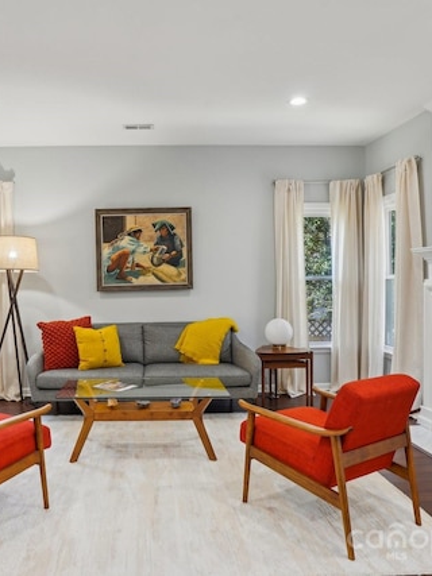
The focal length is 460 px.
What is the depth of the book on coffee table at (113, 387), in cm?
363.3
